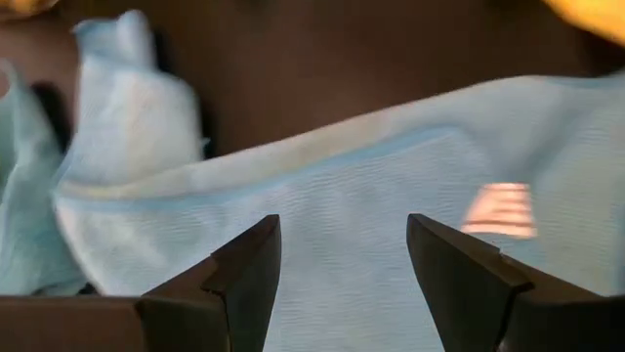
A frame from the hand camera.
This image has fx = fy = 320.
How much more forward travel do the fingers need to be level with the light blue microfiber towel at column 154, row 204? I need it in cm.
That'd be 5cm.
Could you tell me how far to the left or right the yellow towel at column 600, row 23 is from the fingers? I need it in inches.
Best guess: 4in to the right.
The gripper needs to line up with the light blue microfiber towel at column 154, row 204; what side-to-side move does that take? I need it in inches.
From here, 4in to the left.
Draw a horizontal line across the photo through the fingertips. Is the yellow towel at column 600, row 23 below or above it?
The yellow towel at column 600, row 23 appears above the fingertips in the photo.
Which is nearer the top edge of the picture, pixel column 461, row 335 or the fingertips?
The fingertips are nearer the top of the picture than pixel column 461, row 335.
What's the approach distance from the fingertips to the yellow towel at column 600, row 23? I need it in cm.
Close to 5cm.
